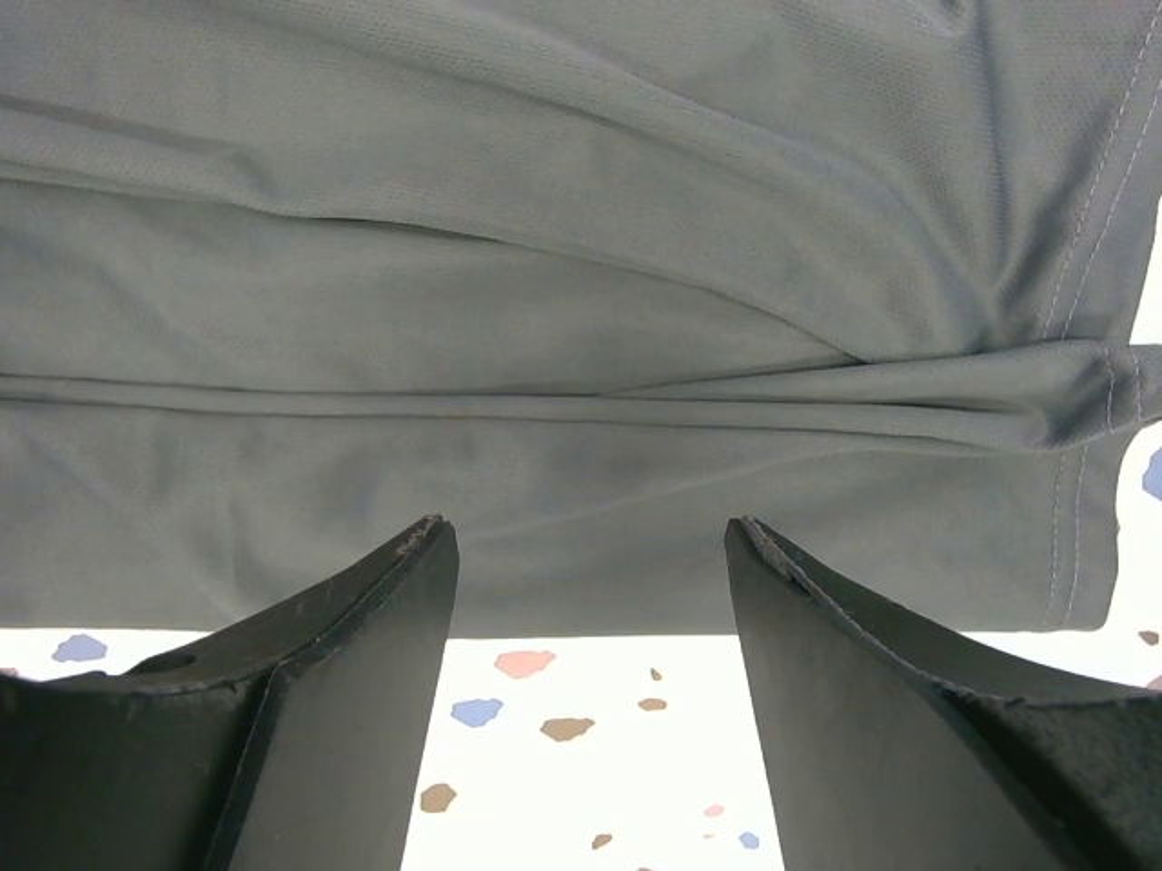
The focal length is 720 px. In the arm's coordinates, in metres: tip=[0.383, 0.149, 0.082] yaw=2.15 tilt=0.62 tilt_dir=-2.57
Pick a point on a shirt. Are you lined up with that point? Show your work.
Shirt: at (547, 327)
Going straight down, the gripper lands at: (589, 447)
Gap right in the image ~ -0.012 m
Gap up in the image ~ 0.037 m
Image right, in the arm's axes = (cos(yaw), sin(yaw)) = (cos(2.15), sin(2.15)) = (-0.547, 0.837)
Image up, in the arm's axes = (-sin(yaw), cos(yaw)) = (-0.837, -0.547)
Move = gap right * image right + gap up * image up = -0.012 * (-0.547, 0.837) + 0.037 * (-0.837, -0.547) = (-0.024, -0.030) m
Target = tip + move = (0.383, 0.149) + (-0.024, -0.030) = (0.359, 0.119) m
Length of the move = sqrt((-0.024)**2 + (-0.030)**2) = 0.038 m
Lined up (within 0.02 m)? 0.038 >= 0.02, so no
